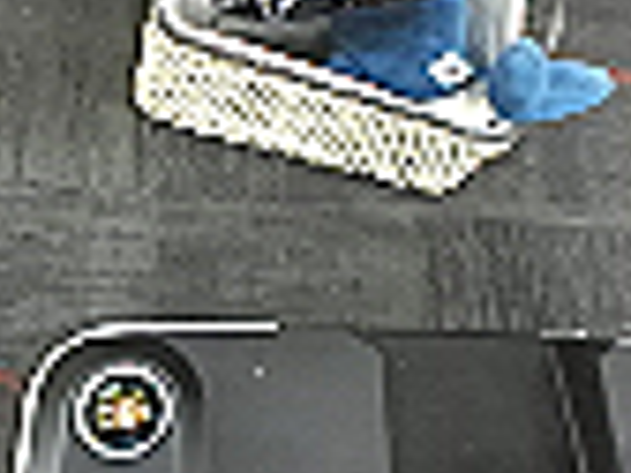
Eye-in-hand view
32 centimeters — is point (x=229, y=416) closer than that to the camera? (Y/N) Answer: N.
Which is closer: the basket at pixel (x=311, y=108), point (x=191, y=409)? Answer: Point (x=191, y=409).
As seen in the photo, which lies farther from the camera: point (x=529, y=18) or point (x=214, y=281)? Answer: Point (x=529, y=18).
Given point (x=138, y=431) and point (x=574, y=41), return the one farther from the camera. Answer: Point (x=574, y=41).
